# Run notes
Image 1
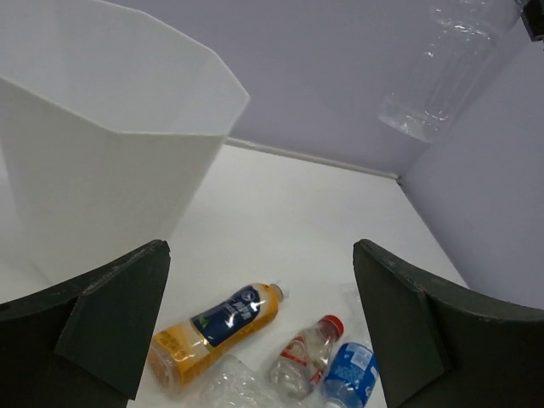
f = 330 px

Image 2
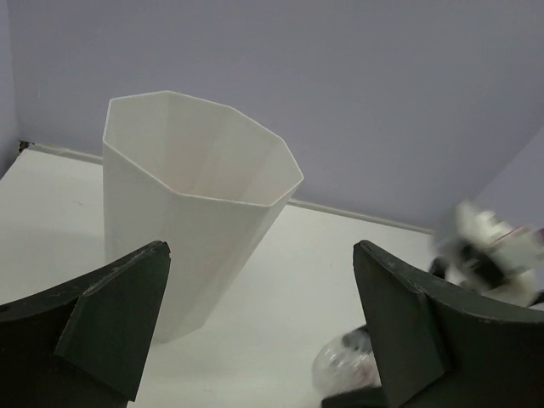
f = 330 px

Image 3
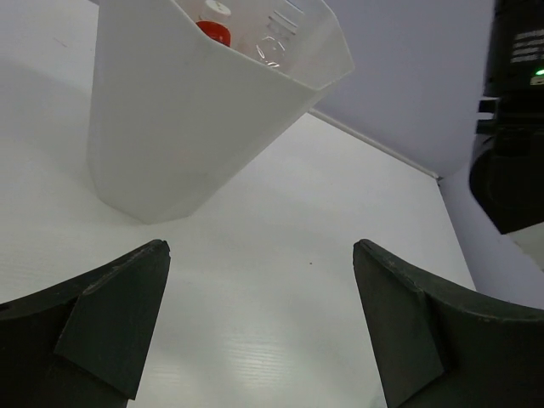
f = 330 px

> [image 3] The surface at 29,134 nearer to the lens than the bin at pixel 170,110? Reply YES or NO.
NO.
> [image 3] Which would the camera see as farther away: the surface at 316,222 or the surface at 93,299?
I think the surface at 316,222.
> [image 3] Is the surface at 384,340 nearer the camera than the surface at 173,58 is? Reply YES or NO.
YES.
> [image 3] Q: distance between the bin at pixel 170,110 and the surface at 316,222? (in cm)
About 40.4 centimeters apart.
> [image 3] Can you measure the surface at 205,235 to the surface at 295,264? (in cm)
I'd say 15.6 centimeters.
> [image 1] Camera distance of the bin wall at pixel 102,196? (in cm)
The bin wall at pixel 102,196 sits about 25.3 centimeters away.
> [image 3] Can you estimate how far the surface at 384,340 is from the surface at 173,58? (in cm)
20.3 centimeters or so.
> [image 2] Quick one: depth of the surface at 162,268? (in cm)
The depth is 14.2 centimeters.
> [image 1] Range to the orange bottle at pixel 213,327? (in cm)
Looks like 39.5 centimeters.
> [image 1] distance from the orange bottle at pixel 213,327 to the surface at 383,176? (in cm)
Just about 79.1 centimeters.
